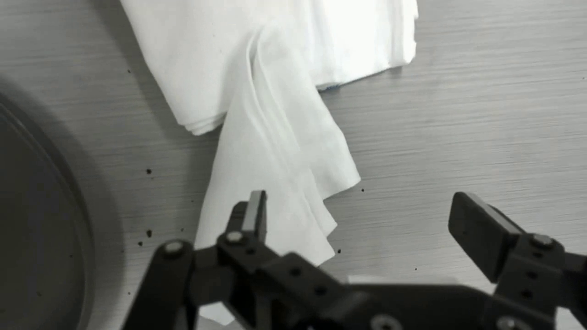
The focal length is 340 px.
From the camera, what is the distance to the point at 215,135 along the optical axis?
272 millimetres

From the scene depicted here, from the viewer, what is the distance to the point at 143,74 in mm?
254

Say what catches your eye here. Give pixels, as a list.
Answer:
- loose cloth (275, 151)

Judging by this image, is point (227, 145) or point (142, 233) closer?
point (227, 145)

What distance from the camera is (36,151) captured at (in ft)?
0.789

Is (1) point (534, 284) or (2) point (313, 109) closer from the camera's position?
(1) point (534, 284)

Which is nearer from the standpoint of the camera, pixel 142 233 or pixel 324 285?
pixel 324 285

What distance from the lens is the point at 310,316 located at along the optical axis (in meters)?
0.080

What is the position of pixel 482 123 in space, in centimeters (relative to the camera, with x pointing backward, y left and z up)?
(-28.5, -15.9, 3.6)

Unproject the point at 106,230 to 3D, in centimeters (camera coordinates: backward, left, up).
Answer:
(-29.1, 16.2, -5.5)

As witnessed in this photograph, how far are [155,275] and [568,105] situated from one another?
34.1 cm

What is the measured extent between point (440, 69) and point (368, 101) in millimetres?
62

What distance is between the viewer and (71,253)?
11.40 inches

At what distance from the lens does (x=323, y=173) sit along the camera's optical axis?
0.877ft

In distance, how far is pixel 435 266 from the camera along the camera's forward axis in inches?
12.88

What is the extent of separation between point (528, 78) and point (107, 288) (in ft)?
1.337

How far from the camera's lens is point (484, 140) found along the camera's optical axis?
0.950ft

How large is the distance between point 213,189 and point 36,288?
0.199 metres
